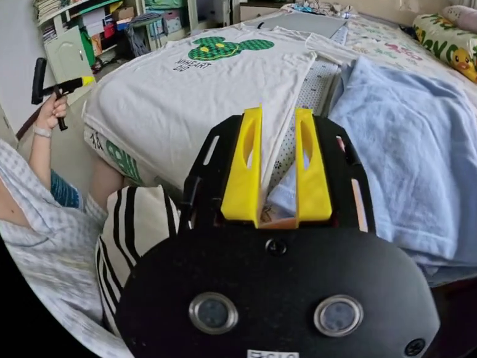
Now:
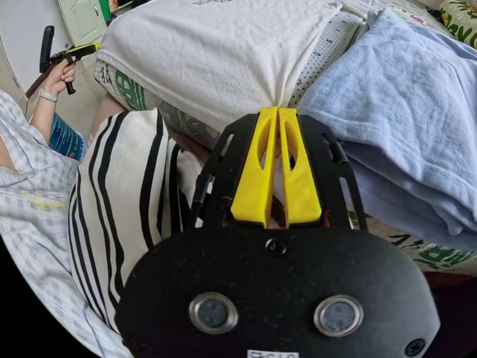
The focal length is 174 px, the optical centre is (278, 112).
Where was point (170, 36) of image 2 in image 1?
[155, 116]
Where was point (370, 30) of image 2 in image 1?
[344, 94]
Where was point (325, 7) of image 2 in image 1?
[300, 60]
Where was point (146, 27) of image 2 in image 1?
[131, 101]
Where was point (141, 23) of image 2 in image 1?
[126, 94]
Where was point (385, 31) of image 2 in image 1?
[358, 93]
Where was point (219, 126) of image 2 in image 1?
hidden
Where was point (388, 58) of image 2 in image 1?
[361, 126]
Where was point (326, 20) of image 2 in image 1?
[302, 79]
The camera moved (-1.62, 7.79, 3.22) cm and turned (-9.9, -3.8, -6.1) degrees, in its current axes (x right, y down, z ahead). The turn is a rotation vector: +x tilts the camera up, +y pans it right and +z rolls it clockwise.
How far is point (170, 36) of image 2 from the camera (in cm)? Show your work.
Match in image 1: (155, 116)
Lens distortion: too large to triangulate
Estimated depth ~ 29.3 cm
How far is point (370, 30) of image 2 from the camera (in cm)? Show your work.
Match in image 1: (344, 94)
Lens distortion: too large to triangulate
Estimated depth ~ 28.4 cm
